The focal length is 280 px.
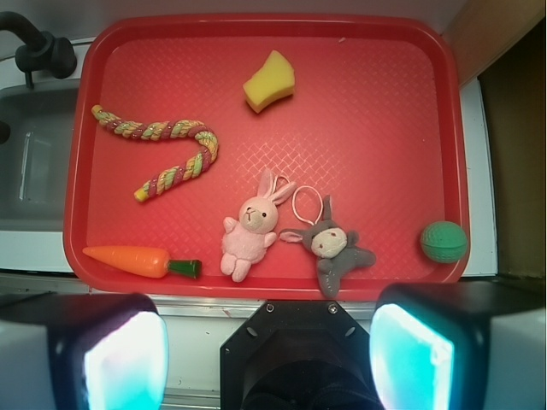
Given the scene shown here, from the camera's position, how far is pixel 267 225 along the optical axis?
25.8cm

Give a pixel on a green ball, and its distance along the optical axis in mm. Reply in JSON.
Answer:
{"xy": [444, 241], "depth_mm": 249}

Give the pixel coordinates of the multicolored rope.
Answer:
(172, 178)

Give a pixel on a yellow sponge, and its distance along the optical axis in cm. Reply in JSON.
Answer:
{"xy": [270, 81], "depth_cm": 27.5}

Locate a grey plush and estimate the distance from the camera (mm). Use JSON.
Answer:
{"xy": [330, 244], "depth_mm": 246}

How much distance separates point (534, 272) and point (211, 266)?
30.8 centimetres

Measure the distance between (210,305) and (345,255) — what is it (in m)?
0.14

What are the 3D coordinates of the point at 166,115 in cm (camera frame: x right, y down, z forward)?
(-10.2, -10.2, 30.4)

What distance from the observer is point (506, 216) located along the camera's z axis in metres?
0.27

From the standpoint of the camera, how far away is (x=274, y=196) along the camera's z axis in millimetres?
272

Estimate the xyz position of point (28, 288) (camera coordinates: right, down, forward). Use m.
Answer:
(-0.265, 0.091, 0.302)

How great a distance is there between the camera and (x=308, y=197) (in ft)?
0.94

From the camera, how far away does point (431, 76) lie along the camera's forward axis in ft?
0.97

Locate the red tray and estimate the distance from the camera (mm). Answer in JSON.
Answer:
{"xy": [385, 128], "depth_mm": 291}

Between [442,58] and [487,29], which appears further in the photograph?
[442,58]

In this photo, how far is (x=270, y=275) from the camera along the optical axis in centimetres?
27.8

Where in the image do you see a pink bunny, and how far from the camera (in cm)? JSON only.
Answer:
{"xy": [250, 230], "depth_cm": 25.7}

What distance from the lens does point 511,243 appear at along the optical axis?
10.31 inches

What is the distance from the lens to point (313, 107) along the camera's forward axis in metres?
0.30

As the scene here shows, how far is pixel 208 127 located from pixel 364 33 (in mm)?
203

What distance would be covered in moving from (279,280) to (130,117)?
238mm
